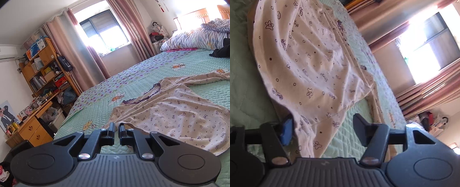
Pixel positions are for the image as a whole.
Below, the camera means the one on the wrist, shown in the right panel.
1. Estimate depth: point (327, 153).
206 millimetres
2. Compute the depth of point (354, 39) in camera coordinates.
1027 millimetres
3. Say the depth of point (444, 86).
2238 millimetres
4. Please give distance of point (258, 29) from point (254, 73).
51 millimetres
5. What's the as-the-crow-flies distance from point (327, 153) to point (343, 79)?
186 millimetres
